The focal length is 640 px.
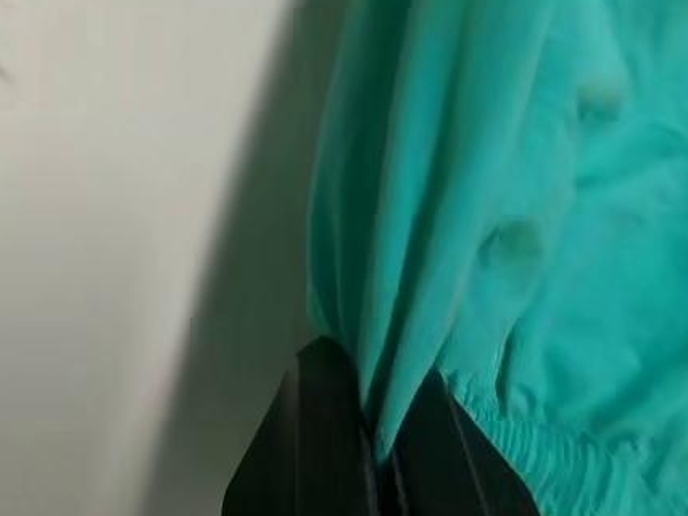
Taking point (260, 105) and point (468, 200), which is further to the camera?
point (260, 105)

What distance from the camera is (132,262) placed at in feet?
0.354

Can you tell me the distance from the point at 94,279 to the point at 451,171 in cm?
6.2

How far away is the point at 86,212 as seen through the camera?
0.103 m

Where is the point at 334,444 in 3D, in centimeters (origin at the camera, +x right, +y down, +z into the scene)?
(-0.1, 2.0, 6.6)

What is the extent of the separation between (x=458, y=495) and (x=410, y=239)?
0.095 ft

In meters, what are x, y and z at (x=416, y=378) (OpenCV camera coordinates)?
(0.008, 0.014, 0.072)

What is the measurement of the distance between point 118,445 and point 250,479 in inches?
2.03

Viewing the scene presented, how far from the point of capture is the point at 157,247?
0.110 meters

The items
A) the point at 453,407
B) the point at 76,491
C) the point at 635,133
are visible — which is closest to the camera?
the point at 453,407

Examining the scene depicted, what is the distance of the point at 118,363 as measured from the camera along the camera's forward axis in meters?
0.106

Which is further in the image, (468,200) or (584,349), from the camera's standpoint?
(584,349)

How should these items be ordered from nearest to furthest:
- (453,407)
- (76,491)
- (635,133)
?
(453,407) < (76,491) < (635,133)

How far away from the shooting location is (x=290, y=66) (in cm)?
12.4

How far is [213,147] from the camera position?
11.6cm

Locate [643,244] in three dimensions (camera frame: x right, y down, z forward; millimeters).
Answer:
(65, -3, 144)

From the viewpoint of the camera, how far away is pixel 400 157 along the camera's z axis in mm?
77

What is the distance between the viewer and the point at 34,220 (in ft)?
0.321

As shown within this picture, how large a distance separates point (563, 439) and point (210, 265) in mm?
83

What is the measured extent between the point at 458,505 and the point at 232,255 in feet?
0.218

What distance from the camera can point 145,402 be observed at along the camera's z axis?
4.26 inches
